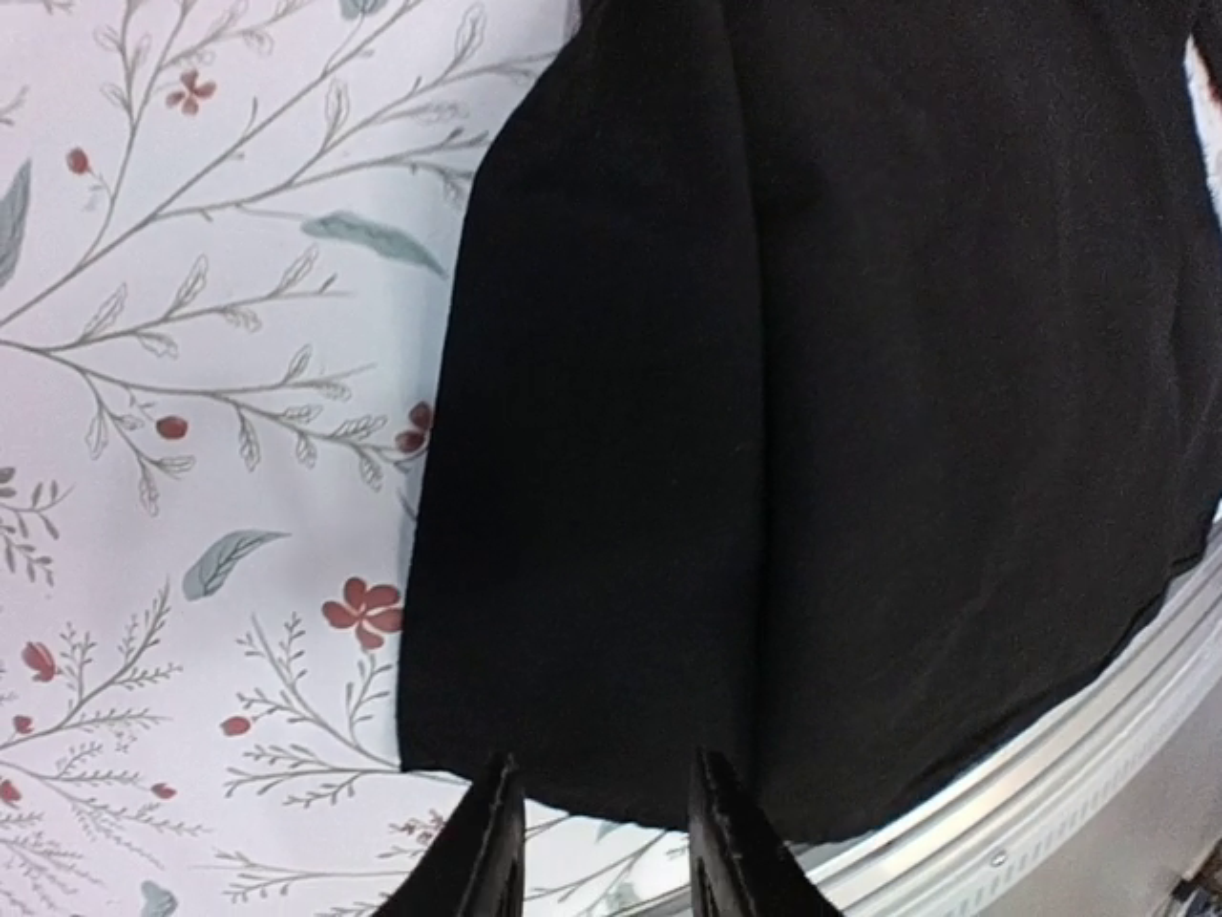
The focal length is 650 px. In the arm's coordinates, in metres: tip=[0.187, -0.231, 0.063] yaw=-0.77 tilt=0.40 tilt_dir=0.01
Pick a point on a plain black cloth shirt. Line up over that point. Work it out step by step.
Plain black cloth shirt: at (825, 459)
Spot straight below the gripper: (532, 621)
Offset right in the image ≈ 0.079 m
Offset up in the image ≈ 0.036 m
Image right, in the arm's axes = (cos(yaw), sin(yaw)) = (cos(-0.77), sin(-0.77)) = (0.718, -0.696)
Image up, in the arm's axes = (-sin(yaw), cos(yaw)) = (0.696, 0.718)
Move = offset right * image right + offset up * image up = 0.079 * (0.718, -0.696) + 0.036 * (0.696, 0.718) = (0.082, -0.029) m
Target = tip + move = (0.187, -0.231) + (0.082, -0.029) = (0.269, -0.260) m
Length of the move = sqrt(0.082^2 + (-0.029)^2) = 0.087 m
Lined up to begin with (within 0.02 m)? 0.087 >= 0.02, so no
